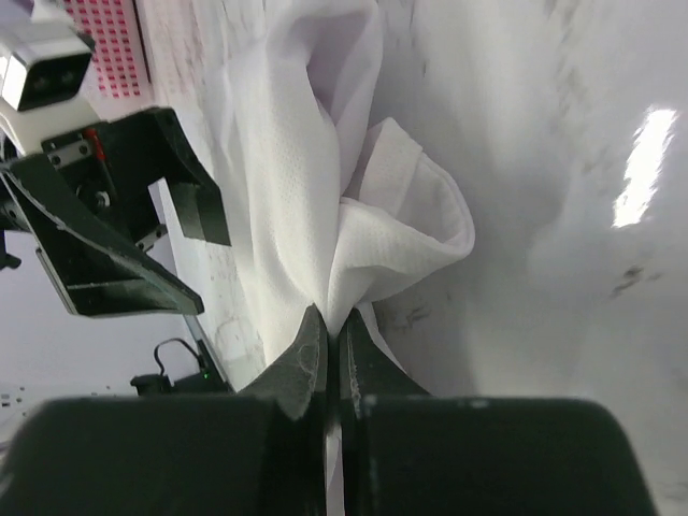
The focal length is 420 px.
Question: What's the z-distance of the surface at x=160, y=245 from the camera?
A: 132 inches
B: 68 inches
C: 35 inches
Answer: C: 35 inches

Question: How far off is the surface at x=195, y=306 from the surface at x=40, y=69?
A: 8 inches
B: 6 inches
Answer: B: 6 inches

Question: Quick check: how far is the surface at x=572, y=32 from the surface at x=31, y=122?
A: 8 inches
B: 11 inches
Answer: B: 11 inches

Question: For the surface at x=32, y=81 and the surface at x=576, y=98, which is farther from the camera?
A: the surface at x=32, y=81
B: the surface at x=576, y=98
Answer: A: the surface at x=32, y=81

